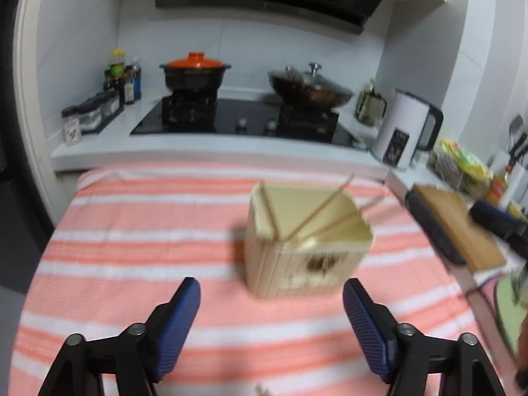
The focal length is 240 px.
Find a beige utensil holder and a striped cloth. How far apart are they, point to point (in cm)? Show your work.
Beige utensil holder: pixel (318, 264), depth ≈ 29.0 cm
Striped cloth: pixel (138, 227), depth ≈ 39.4 cm
Difference across the image ≈ 30.7 cm
Depth difference = 39.4 - 29.0 = 10.4 cm
Straight-line distance = sqrt(difference across the image^2 + depth difference^2) = sqrt(30.7^2 + 10.4^2) = 32.4 cm
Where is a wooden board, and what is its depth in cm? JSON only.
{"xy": [444, 205], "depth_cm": 52.2}
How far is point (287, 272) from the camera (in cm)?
29.4
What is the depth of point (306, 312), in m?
0.34
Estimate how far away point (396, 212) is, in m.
0.57
